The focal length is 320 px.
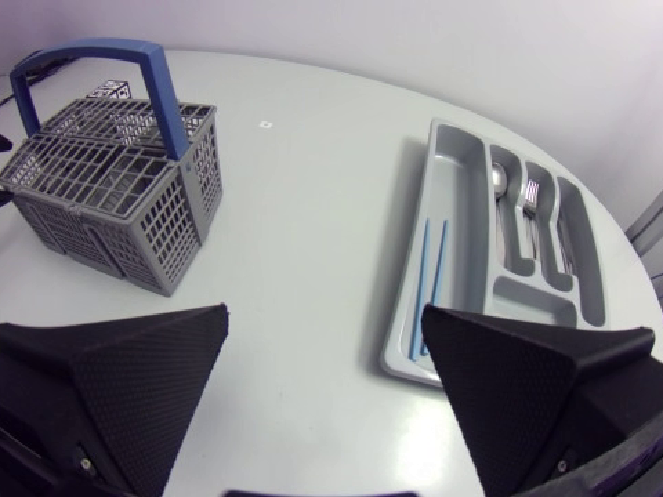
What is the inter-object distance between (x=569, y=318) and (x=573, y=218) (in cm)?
20.4

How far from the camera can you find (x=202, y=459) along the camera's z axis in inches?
7.69

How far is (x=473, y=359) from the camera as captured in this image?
0.072 meters

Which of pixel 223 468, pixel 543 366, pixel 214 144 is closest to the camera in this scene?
pixel 543 366

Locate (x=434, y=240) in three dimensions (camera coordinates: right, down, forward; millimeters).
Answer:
(121, -8, 356)

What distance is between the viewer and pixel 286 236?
0.331 m

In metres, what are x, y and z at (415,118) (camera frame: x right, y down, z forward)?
(0.151, -0.233, 0.516)

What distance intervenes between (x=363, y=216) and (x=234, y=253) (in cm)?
15.3

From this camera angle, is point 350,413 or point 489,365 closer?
point 489,365

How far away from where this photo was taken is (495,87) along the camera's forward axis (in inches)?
21.02

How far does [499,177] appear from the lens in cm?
41.3

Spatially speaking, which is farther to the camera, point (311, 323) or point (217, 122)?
point (217, 122)

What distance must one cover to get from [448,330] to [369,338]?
0.200 metres

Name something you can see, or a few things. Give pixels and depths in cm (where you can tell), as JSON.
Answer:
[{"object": "spoon", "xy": [497, 176]}, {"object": "tray", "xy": [452, 173], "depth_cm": 43.6}]

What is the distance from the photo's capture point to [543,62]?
1.462ft

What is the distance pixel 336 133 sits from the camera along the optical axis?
0.451 m

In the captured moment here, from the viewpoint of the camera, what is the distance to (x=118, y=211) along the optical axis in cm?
17.7

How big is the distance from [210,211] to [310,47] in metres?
0.484
